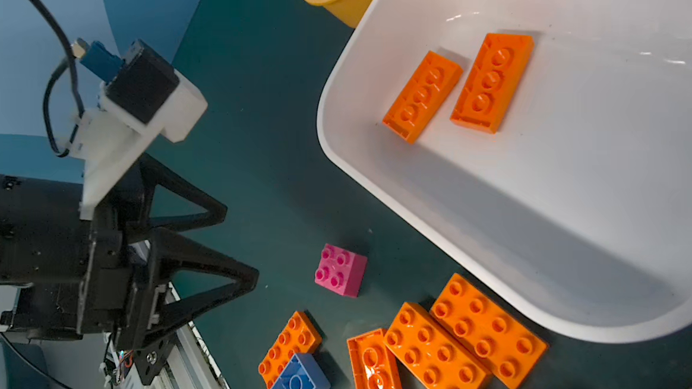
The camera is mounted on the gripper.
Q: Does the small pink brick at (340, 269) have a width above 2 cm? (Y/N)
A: Y
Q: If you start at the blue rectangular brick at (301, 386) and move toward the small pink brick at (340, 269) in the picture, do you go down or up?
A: up
